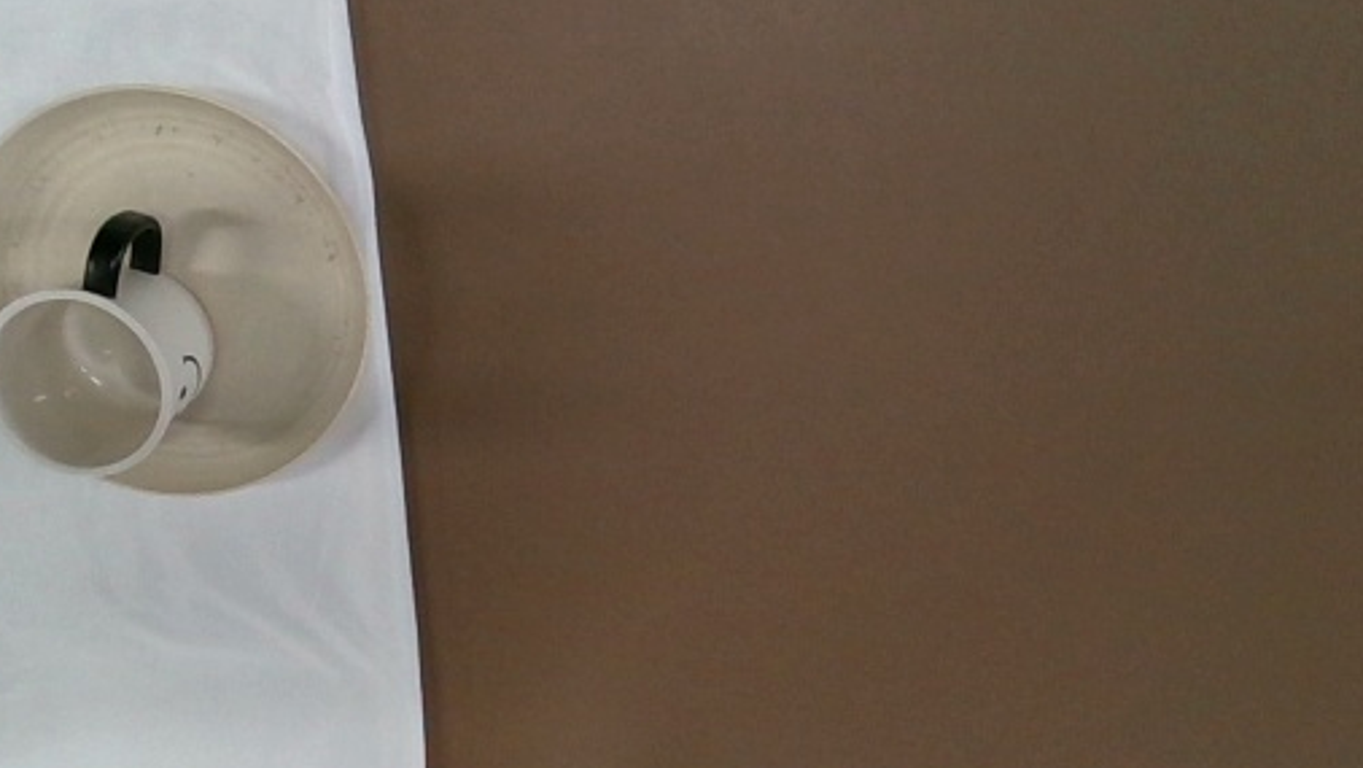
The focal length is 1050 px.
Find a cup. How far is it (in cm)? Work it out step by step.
Position in the image: (92, 367)
Edge pixels: (13, 434), (187, 288)
Size in pixels = sqrt((187 - 13)^2 + (434 - 288)^2) = 227 px
Actual size: about 11.7 cm
Depth = focal length * actual size / size in pixels = 1050 * 11.7 / 227 = 54.1 cm
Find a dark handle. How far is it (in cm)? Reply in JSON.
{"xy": [127, 233], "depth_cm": 52.2}
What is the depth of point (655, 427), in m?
0.618
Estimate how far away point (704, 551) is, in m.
0.643
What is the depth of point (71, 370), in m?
0.582
